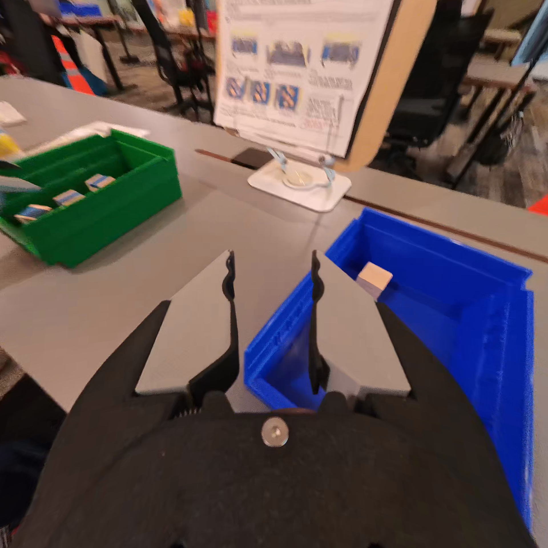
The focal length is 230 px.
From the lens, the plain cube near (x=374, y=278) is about 0.34 meters away.
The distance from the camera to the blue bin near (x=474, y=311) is 0.33 meters.
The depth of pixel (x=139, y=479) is 0.04 meters.
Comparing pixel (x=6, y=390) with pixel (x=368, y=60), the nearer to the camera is pixel (x=368, y=60).
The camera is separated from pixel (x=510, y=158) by 2.35 meters.
